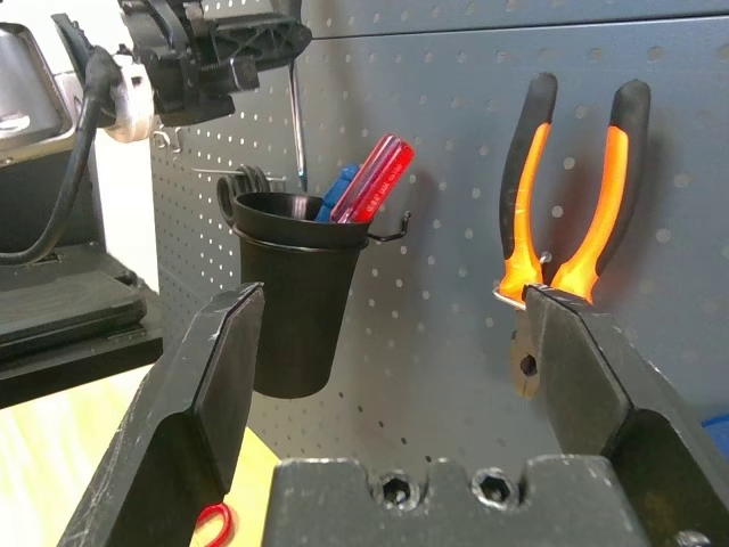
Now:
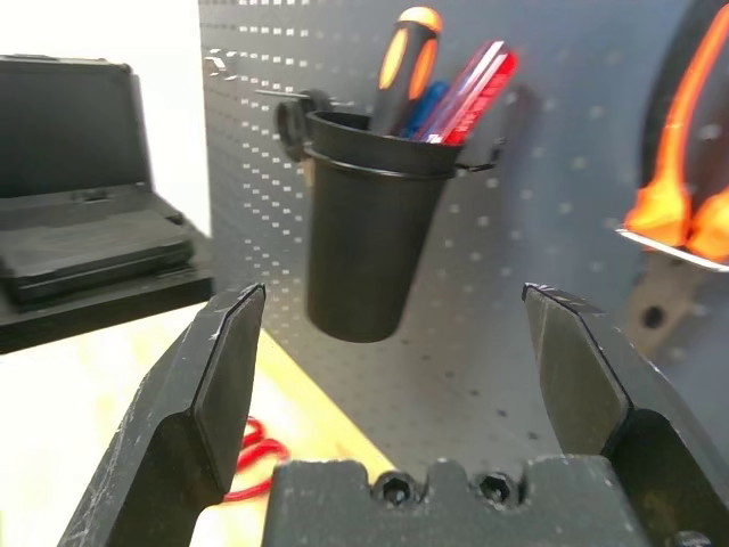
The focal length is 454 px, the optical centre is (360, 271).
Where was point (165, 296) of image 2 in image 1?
[114, 358]
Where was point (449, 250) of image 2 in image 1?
[373, 308]
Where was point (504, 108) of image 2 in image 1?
[408, 187]
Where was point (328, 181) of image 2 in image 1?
[253, 255]
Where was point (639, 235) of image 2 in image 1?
[507, 297]
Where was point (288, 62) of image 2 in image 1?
[229, 139]
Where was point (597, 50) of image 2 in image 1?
[473, 144]
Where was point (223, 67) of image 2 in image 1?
[169, 141]
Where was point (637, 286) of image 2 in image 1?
[514, 339]
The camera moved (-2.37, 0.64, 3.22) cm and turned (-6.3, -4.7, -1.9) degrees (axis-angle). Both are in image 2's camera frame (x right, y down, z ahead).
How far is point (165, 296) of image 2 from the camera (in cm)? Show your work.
Same point in image 1: (114, 358)
Lens distortion: small
Corrected for the turn = (114, 358) rotated by (6.3, 4.7, 1.9) degrees = (161, 298)
Parallax in x = 161 - 165 = -4 px, too small to triangulate
Depth ≈ 89.9 cm
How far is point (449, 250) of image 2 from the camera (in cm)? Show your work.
Same point in image 1: (373, 308)
Lens distortion: small
Corrected for the turn = (373, 308) rotated by (6.3, 4.7, 1.9) degrees = (410, 259)
Parallax in x = 410 - 449 = -39 px
Pixels from centre = 410 - 360 = 50 px
Depth = (focal length · move right - pixels from centre · move ahead) / parallax = (454 · (-2.37) - 50 · 3.22) / (-39) = (-1075.98 - 161) / (-39) = -1236.98 / (-39) = 31.7 cm
